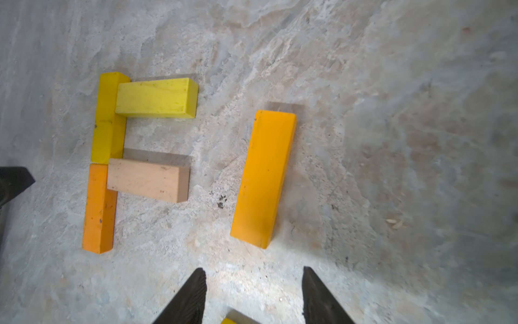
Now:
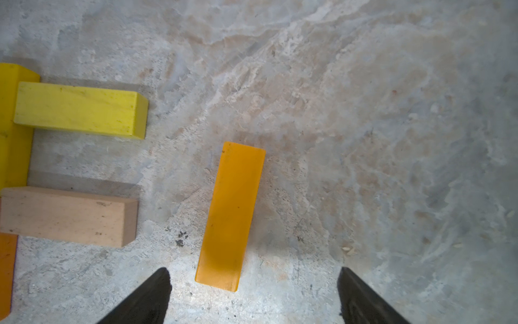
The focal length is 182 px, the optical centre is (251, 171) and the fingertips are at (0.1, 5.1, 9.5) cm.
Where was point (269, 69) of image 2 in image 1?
[303, 37]
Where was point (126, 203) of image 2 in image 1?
[180, 168]
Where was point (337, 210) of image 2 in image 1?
[380, 177]
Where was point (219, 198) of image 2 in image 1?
[250, 162]
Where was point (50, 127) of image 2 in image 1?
[134, 114]
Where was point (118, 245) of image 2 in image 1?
[174, 201]
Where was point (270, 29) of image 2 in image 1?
out of view
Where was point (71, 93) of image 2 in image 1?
[147, 86]
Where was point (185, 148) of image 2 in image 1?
[226, 122]
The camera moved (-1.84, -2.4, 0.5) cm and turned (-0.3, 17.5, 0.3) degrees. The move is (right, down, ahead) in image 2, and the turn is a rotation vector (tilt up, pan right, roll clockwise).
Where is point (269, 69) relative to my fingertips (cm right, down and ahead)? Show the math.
Same point in image 1: (303, 37)
Lens distortion: small, but non-square pixels can throw off triangulation
Depth by eye: about 13.9 cm
Right of the camera: about 1.4 cm
Down from the camera: about -7.3 cm
From the fingertips = (right, down, depth) - fingertips = (1.4, -7.3, 13.9) - (0.1, 5.1, 9.5) = (1.3, -12.4, 4.4) cm
Between the fingers? no
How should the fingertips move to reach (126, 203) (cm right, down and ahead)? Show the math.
Same point in image 1: (180, 168)
Lens distortion: small, but non-square pixels can throw off triangulation
Depth by eye: about 12.9 cm
Right of the camera: about -8.8 cm
Down from the camera: about 2.1 cm
From the fingertips = (right, down, depth) - fingertips = (-8.8, 2.1, 12.9) - (0.1, 5.1, 9.5) = (-8.9, -3.0, 3.4) cm
Between the fingers? no
